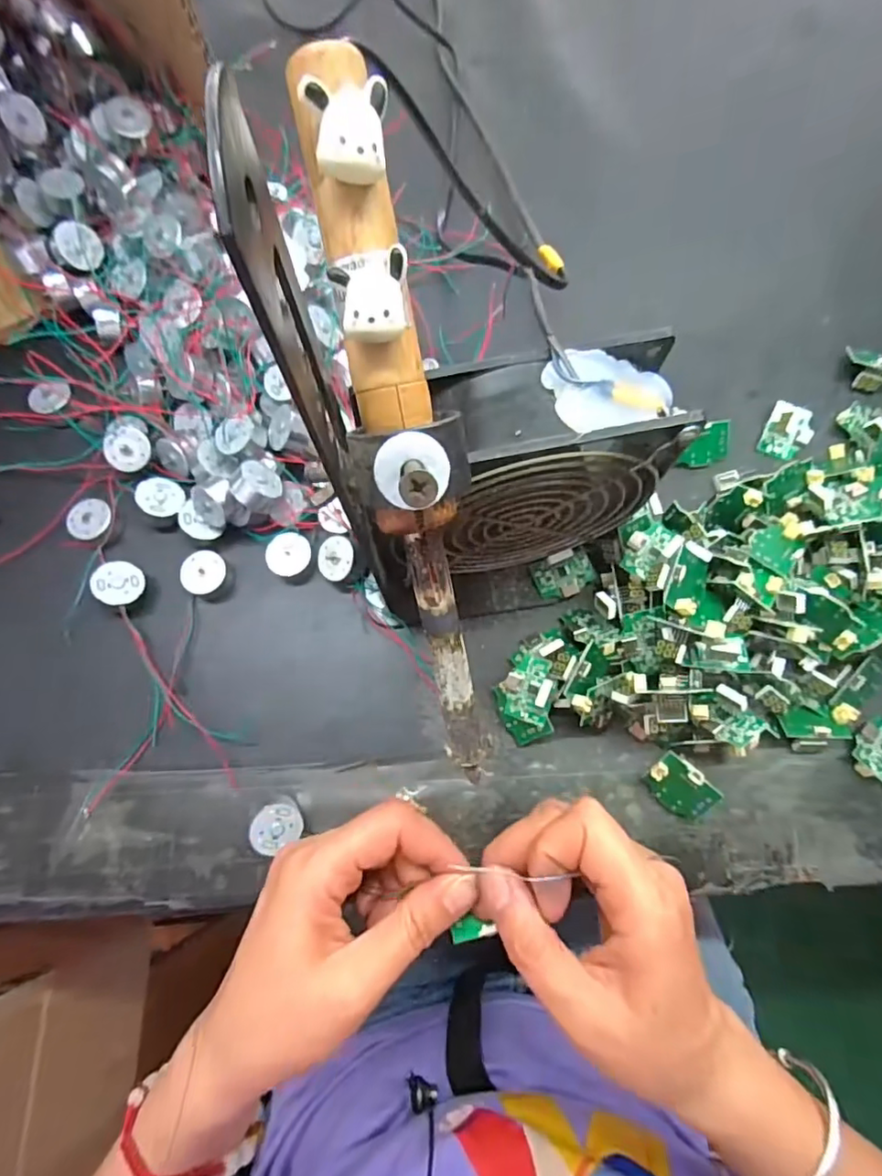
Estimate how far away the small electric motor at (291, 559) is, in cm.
30.3
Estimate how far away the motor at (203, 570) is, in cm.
30.0
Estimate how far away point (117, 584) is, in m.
0.289
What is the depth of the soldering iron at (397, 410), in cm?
16.0
